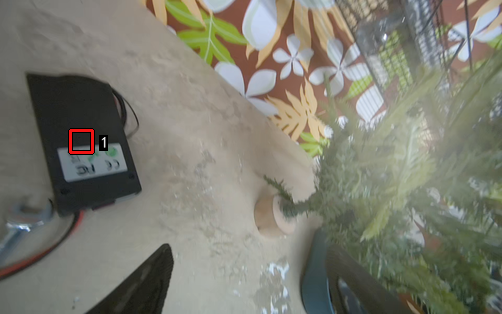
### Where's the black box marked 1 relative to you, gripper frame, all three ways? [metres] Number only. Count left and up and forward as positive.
(0.175, 0.018, 0.106)

